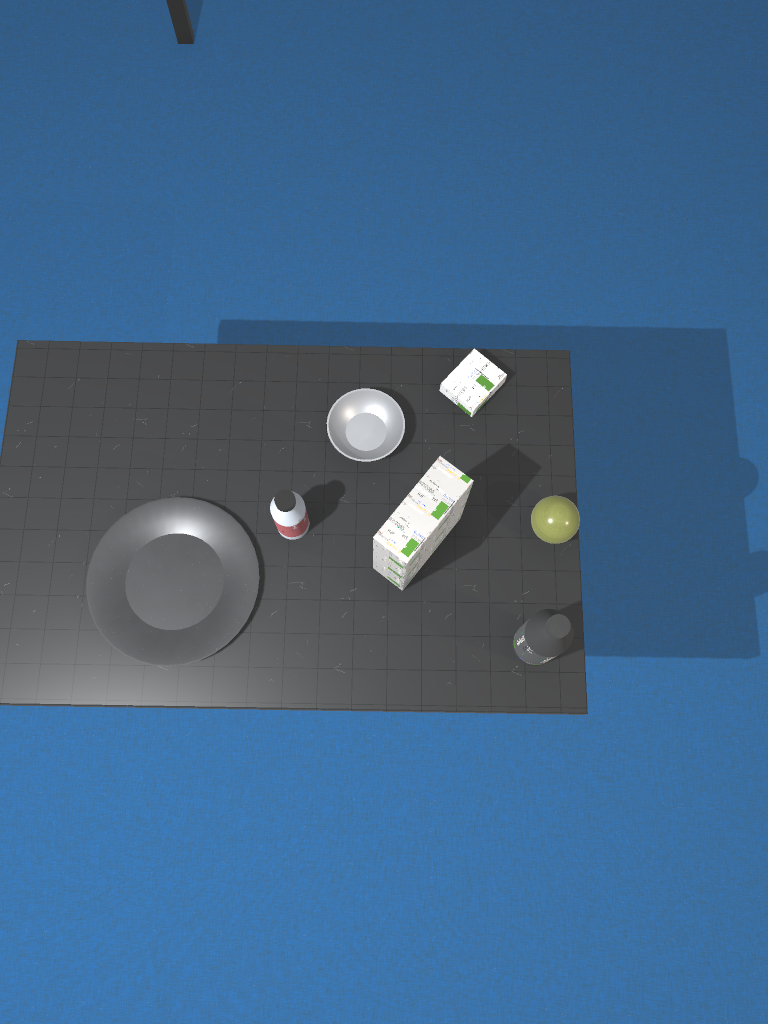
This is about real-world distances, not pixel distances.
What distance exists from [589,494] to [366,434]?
1.132m

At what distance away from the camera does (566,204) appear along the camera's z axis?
2.605 m

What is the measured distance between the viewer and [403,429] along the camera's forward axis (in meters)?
1.357

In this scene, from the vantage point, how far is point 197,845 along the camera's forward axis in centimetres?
209.2

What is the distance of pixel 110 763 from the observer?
214.2 centimetres

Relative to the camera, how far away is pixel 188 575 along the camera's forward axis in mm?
1319

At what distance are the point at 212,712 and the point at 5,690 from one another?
94.7 cm

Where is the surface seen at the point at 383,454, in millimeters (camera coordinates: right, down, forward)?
(-1, -90, 1354)

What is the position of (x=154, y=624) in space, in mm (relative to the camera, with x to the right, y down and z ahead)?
(-345, 169, 1298)

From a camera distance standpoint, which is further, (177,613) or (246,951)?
(246,951)

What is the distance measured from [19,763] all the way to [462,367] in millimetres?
1535

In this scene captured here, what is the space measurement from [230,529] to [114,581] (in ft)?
0.626

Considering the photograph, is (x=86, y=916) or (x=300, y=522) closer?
(x=300, y=522)

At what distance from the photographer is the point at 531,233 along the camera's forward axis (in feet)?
8.451

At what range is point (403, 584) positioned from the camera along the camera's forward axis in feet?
4.173

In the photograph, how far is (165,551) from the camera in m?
1.329

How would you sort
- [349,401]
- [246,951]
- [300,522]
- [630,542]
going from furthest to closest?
[630,542] → [246,951] → [349,401] → [300,522]
